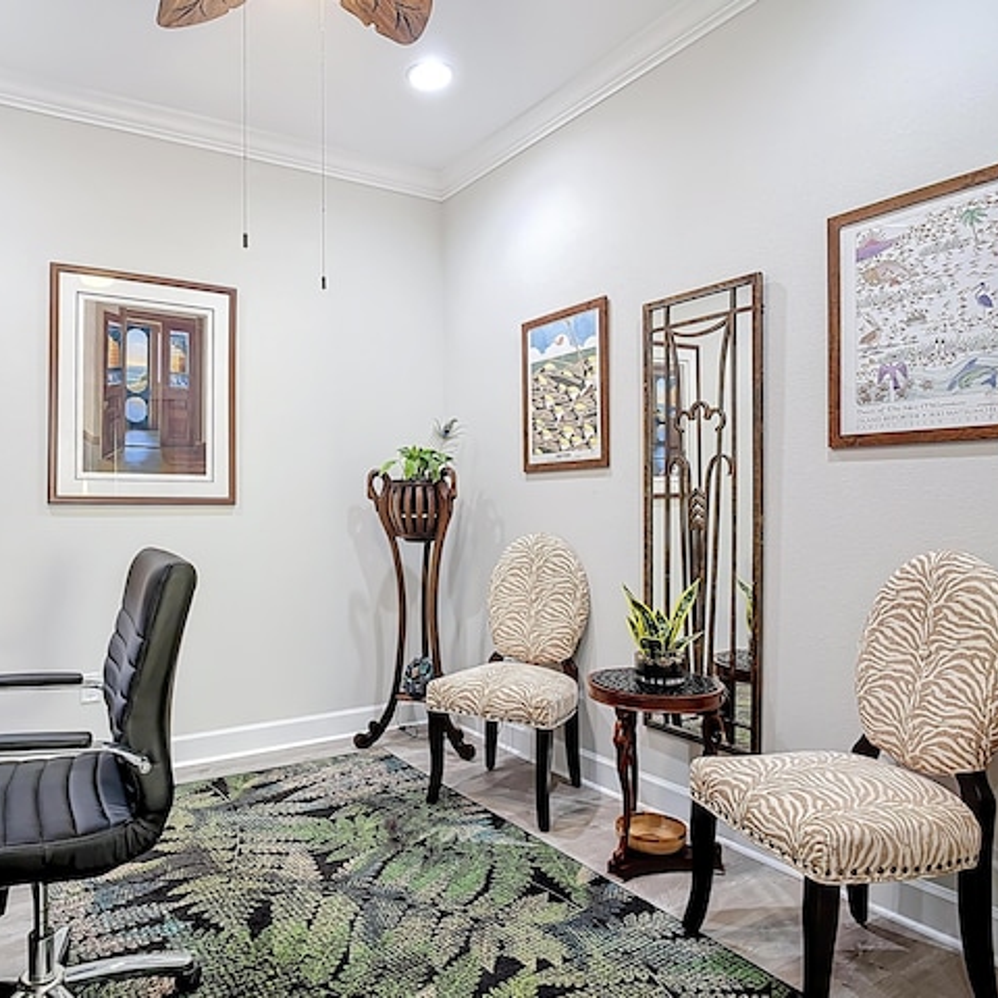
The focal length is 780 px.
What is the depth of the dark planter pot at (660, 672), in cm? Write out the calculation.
Endpoints: (634, 672), (688, 672)
Real size ≈ 17.7 cm
Size in pixels = 688 − 634 = 54 px
Distance = focal length × real size / size in pixels = 780 × 17.7 / 54 = 255.7 cm
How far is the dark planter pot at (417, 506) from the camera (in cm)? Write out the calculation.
Endpoints: (389, 508), (453, 508)
Real size ≈ 30.5 cm
Size in pixels = 453 − 389 = 64 px
Distance = focal length × real size / size in pixels = 780 × 30.5 / 64 = 371.7 cm
